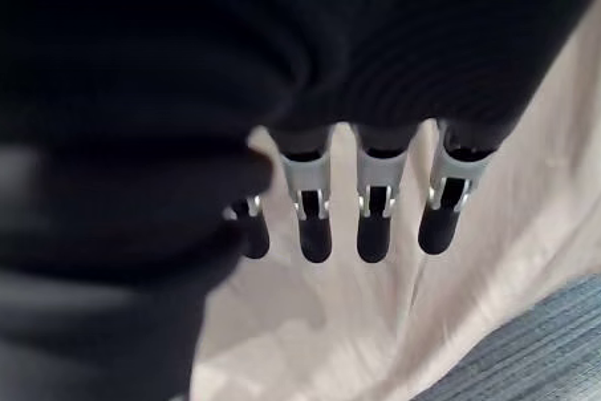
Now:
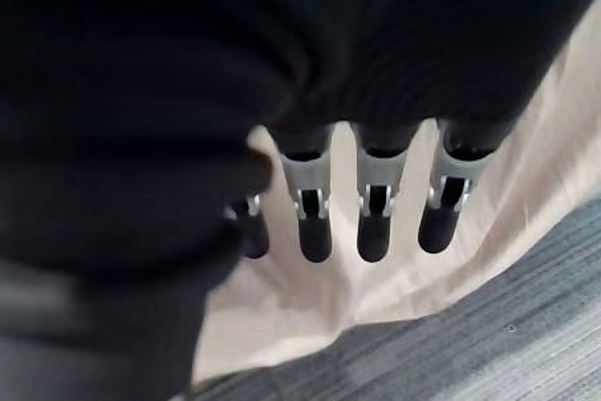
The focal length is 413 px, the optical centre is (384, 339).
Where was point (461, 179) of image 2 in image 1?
on the gripper
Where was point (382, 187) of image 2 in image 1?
on the gripper
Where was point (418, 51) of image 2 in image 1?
on the gripper
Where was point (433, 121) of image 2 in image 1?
on the gripper
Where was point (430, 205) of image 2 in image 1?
on the gripper
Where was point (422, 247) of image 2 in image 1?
on the gripper
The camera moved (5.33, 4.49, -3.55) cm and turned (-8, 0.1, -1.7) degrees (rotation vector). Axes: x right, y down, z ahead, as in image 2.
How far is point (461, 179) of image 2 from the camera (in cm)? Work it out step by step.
Match in image 1: it moves with the camera, so can't triangulate
Estimated depth ≈ 15.1 cm
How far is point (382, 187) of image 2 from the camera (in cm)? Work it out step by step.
Match in image 1: it moves with the camera, so can't triangulate
Estimated depth ≈ 15.4 cm
